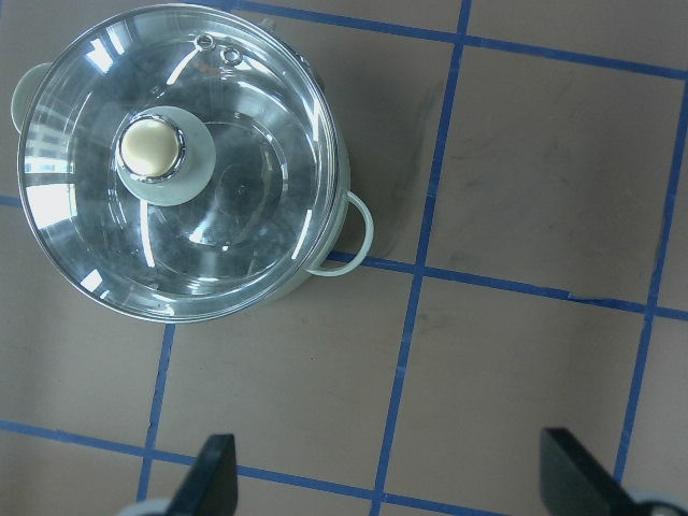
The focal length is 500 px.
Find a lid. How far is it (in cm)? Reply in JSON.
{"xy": [247, 226], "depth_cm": 45.2}
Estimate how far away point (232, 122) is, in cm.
43.8
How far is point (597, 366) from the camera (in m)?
0.502
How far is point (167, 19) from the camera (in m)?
0.375
